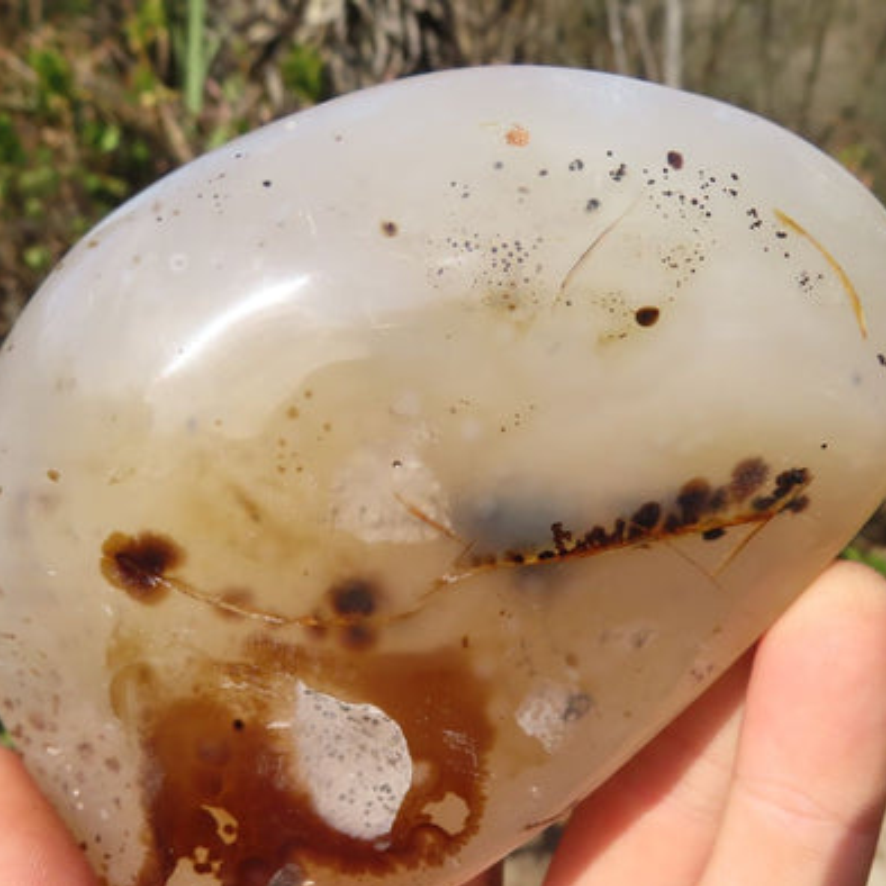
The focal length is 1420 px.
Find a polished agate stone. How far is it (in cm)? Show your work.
Location: (414, 486)
Opposite edges: (30, 763), (839, 169)
Size in the image = √((839 − 30)² + (763 − 169)²) = 1004 px
Real size ≈ 11.3 cm
Distance from the camera = focal length × real size ÷ size in the image = 1420 × 11.3 ÷ 1004 = 16.0 cm
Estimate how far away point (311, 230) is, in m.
0.157
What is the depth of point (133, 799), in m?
0.164
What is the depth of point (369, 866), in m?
0.166
